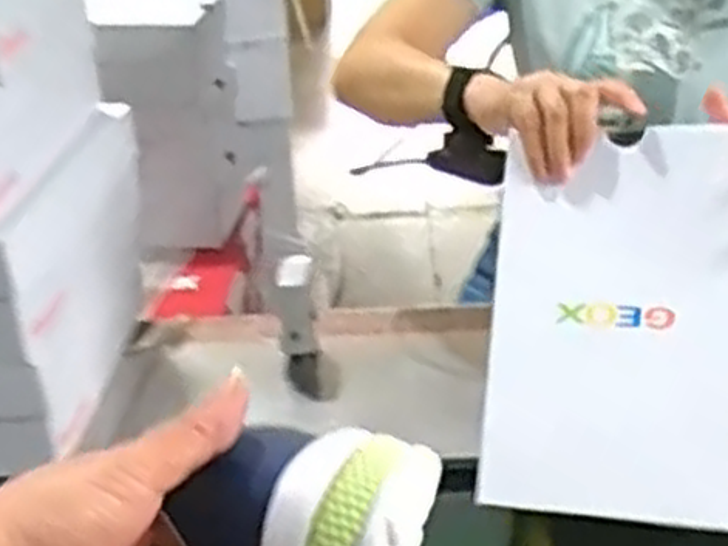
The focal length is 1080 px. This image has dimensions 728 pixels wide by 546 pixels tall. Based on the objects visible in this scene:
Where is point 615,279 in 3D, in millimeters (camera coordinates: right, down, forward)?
(193, 5, 819)

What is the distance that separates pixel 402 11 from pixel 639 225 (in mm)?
439

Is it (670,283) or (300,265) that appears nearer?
(670,283)

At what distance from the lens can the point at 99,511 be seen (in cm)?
34.6

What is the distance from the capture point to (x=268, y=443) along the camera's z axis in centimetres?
38.7

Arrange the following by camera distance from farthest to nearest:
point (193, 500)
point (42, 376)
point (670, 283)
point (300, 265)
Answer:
point (300, 265) → point (42, 376) → point (670, 283) → point (193, 500)

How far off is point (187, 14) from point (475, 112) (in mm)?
716

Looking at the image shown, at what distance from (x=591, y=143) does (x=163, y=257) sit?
957mm

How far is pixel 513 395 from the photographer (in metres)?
0.83

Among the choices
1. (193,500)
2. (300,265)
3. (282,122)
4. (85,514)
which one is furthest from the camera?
(282,122)

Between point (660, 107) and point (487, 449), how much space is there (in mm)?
441

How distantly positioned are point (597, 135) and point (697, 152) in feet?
0.26

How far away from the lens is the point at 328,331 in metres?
1.10

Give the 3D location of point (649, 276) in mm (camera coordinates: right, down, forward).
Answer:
(216, 2, 808)

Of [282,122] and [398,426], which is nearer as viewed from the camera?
[398,426]

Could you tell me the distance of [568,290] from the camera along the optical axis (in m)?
0.83

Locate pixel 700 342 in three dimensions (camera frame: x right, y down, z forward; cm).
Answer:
(24.6, 5.1, 77.9)

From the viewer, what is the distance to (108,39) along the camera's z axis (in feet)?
4.51

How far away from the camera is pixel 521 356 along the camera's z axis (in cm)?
83.2

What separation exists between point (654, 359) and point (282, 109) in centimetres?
165.5

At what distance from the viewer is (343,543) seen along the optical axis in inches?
14.30

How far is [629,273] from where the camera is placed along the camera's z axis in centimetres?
81.5
